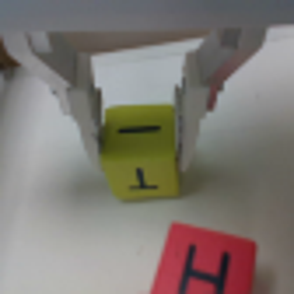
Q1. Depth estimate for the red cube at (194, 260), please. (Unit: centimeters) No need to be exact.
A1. 14 cm

